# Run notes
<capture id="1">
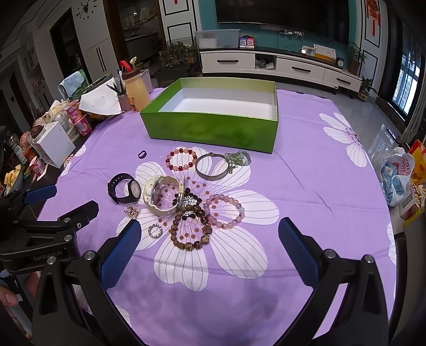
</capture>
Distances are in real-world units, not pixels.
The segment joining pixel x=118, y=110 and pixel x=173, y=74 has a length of 1449 millimeters.
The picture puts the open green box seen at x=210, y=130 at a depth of 299 millimeters.
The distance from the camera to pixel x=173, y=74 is 1567 millimeters.
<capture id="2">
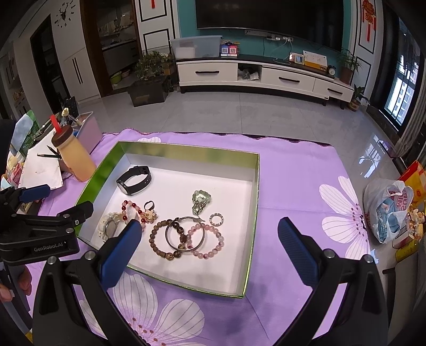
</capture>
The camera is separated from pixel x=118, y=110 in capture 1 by 441 millimeters.
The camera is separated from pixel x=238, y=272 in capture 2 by 203 millimeters.
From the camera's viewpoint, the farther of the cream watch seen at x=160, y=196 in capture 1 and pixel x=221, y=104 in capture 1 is pixel x=221, y=104 in capture 1.
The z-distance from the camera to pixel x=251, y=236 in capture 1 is 207 millimeters.
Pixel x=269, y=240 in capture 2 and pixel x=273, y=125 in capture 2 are 1170 millimeters apart.
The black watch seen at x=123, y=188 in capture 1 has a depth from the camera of 282 millimeters.
